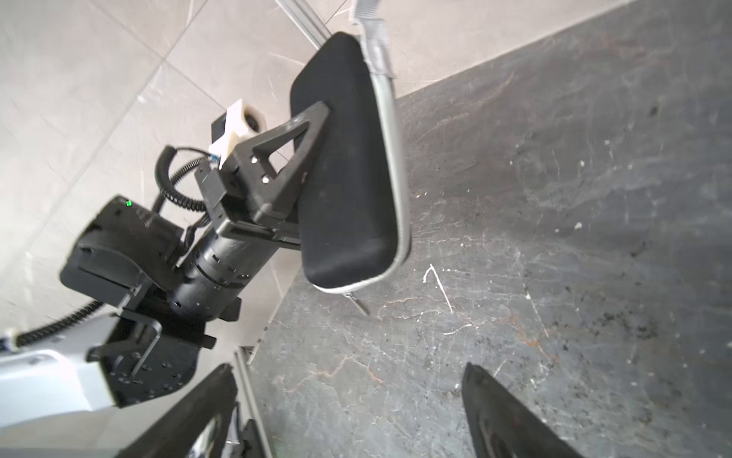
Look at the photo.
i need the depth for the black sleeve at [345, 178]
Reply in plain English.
Along the camera's viewing axis, the black sleeve at [345, 178] is 6.2in out.
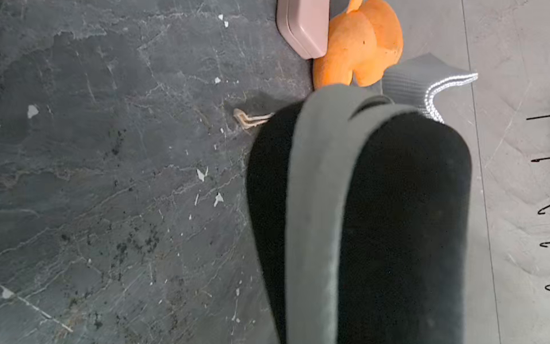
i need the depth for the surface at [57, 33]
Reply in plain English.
Along the camera's viewing axis, the surface at [57, 33] is 9.3in out.
